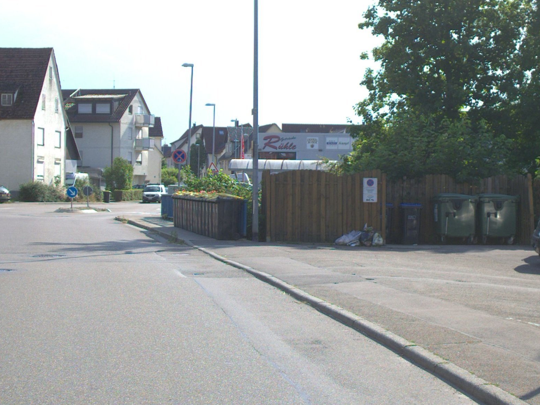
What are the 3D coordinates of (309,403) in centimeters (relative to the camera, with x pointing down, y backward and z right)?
(146, -872, 29)

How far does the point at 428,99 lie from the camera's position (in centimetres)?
3990

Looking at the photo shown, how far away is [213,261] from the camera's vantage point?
23.3m

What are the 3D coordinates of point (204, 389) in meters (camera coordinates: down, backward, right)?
(1.45, -9.27, -0.51)

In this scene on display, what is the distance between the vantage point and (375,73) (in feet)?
144

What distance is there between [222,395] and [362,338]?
3.50 m

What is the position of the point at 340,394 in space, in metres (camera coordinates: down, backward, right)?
(1.46, -9.15, 0.54)

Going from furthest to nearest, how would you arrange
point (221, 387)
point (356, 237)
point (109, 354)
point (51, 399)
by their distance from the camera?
1. point (356, 237)
2. point (109, 354)
3. point (221, 387)
4. point (51, 399)

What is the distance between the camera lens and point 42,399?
8897 mm

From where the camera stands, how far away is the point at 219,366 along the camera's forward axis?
1040cm

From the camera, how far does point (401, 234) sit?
31.3 meters

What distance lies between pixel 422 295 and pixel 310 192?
14107 mm

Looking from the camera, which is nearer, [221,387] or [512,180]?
[221,387]

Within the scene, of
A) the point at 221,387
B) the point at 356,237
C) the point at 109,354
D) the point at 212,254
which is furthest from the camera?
the point at 356,237

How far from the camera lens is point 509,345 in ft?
36.0

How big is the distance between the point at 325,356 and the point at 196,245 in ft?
55.5

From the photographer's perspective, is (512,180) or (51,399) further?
(512,180)

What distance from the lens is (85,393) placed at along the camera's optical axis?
914cm

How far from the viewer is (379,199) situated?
29.7 meters

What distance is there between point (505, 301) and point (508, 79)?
88.7ft

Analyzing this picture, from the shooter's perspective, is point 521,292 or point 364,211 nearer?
point 521,292

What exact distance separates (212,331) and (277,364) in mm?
2119

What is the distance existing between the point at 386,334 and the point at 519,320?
1.71 m
